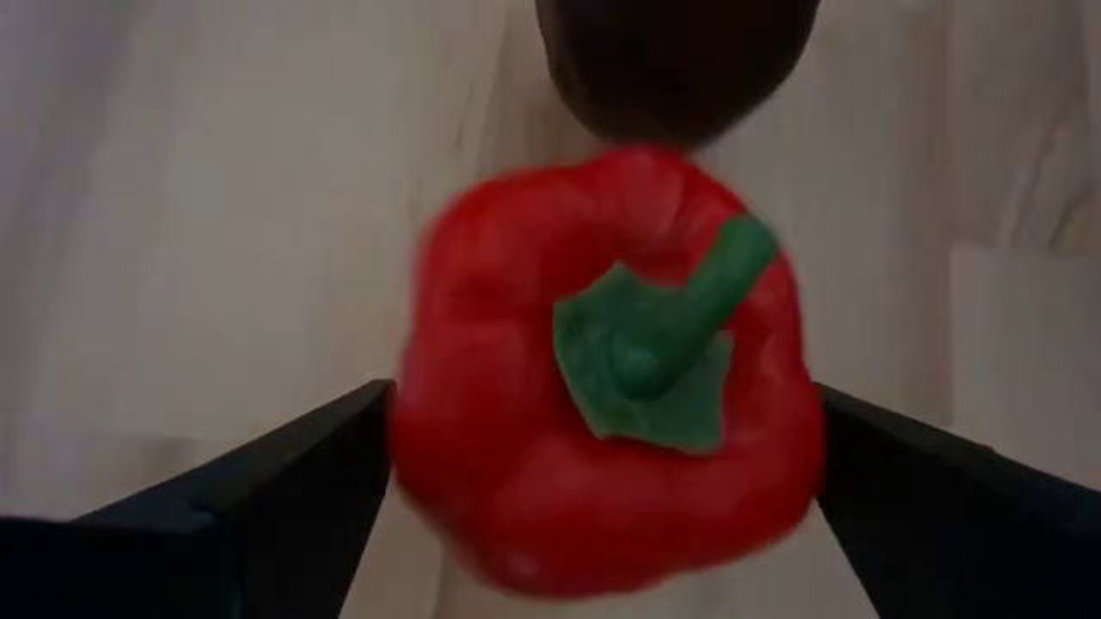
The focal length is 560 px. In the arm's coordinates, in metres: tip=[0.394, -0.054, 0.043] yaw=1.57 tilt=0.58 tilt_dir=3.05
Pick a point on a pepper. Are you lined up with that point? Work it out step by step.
Pepper: at (602, 370)
Going straight down, the gripper lands at: (606, 411)
Error right in the image ≈ -0.005 m
Error up in the image ≈ 0.003 m
Image right, in the arm's axes = (cos(yaw), sin(yaw)) = (cos(1.57), sin(1.57)) = (0.001, 1.000)
Image up, in the arm's axes = (-sin(yaw), cos(yaw)) = (-1.000, 0.001)
Move = error right · image right + error up · image up = -0.005 · (0.001, 1.000) + 0.003 · (-1.000, 0.001) = (-0.003, -0.005) m
New position = tip + move = (0.394, -0.054) + (-0.003, -0.005) = (0.391, -0.059) m
Length of the move = √((-0.003)² + (-0.005)²) = 0.006 m
Lined up (within 0.02 m)? 0.006 < 0.02, so yes
